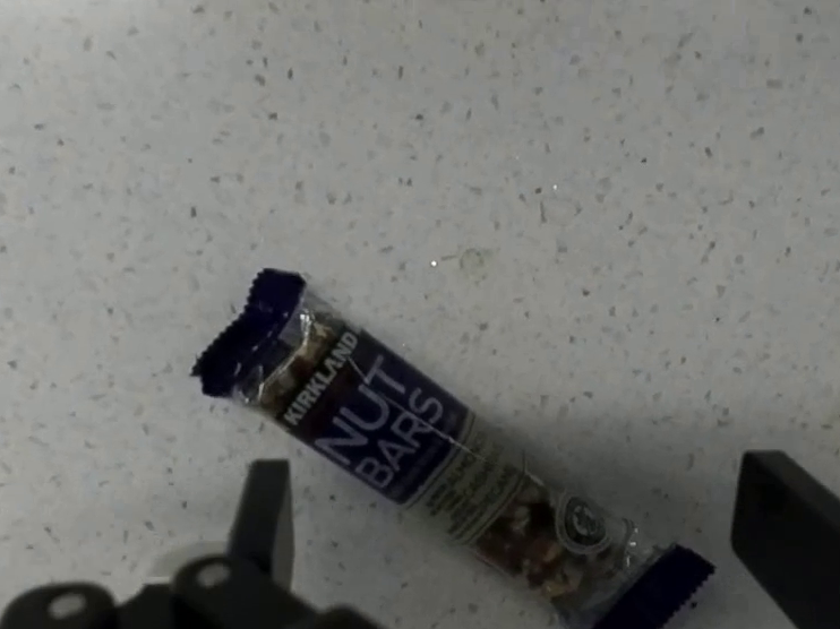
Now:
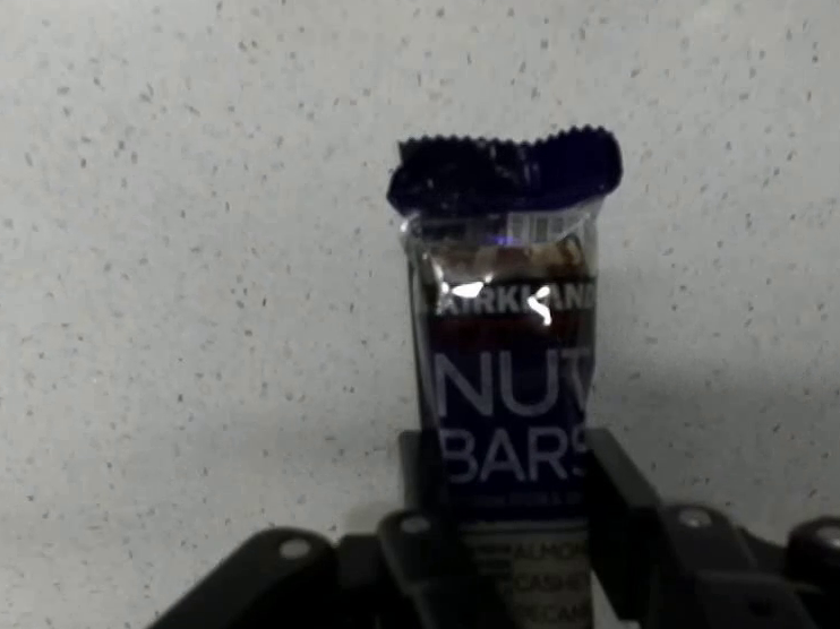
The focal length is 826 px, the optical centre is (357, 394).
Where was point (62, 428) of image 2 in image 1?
[46, 265]
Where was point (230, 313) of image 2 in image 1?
[249, 92]
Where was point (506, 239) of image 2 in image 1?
moved
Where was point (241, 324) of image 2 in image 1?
[264, 104]
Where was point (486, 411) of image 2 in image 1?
moved
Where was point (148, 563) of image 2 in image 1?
[170, 440]
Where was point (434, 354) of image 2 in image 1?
moved
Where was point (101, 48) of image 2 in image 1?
out of view
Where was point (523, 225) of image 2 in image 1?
moved
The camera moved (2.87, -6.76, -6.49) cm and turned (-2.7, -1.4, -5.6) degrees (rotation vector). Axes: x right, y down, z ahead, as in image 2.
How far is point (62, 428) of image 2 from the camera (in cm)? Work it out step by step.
Same point in image 1: (46, 265)
Lens distortion: small
Without the rotation = (46, 265) rotated by (2.7, 1.4, 5.6) degrees = (82, 197)
Shift in y = 197 - 428 = -231 px
Pixels from centre = 197 - 394 = -197 px
Depth = (focal length · move down - pixels from centre · move ahead) / shift = (826 · (-6.76) - (-197) · (-6.49)) / (-231) = (-5583.76 - 1278.53) / (-231) = -6862.29 / (-231) = 29.7 cm
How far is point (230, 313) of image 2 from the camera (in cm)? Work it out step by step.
Same point in image 1: (249, 92)
Lens distortion: small
Without the rotation = (249, 92) rotated by (2.7, 1.4, 5.6) degrees = (300, 40)
Shift in y = 40 - 313 = -273 px
Pixels from centre = 40 - 394 = -354 px
Depth = (focal length · move down - pixels from centre · move ahead) / shift = (826 · (-6.76) - (-354) · (-6.49)) / (-273) = (-5583.76 - 2297.46) / (-273) = -7881.22 / (-273) = 28.9 cm
